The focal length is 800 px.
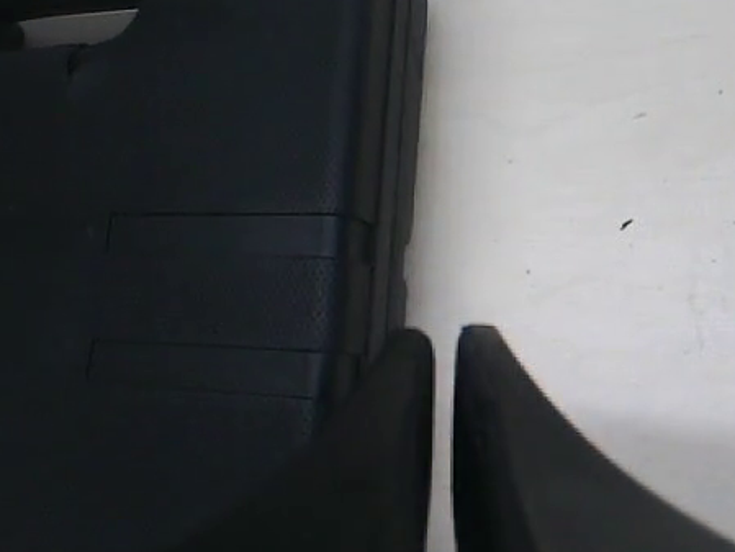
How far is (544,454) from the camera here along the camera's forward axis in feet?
0.27

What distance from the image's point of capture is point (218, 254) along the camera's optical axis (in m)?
0.24

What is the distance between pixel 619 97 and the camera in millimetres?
263

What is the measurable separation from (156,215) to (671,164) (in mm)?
162

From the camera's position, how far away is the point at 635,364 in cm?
24.8

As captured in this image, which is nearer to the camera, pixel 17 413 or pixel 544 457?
pixel 544 457

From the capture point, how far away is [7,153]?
0.27m

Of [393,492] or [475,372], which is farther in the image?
[475,372]

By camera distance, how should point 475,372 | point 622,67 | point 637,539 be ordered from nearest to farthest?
point 637,539
point 475,372
point 622,67

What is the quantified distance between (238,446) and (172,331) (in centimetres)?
3.9

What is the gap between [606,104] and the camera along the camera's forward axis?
264mm

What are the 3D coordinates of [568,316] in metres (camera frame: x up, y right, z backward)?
(-0.013, 0.065, -0.258)

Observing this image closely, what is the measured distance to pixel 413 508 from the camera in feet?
0.25

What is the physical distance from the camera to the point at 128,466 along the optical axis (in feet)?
0.78

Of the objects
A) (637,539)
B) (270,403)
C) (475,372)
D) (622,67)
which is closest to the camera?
(637,539)

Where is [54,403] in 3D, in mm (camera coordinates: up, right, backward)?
(-37, -91, -249)

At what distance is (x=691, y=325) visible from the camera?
24.4cm

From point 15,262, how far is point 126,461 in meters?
0.07

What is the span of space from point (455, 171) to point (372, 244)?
5.9cm

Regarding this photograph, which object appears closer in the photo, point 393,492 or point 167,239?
point 393,492

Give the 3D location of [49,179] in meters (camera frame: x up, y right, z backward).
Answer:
(0.031, -0.101, -0.264)

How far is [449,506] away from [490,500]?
192 mm

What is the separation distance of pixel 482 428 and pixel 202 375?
0.15 m
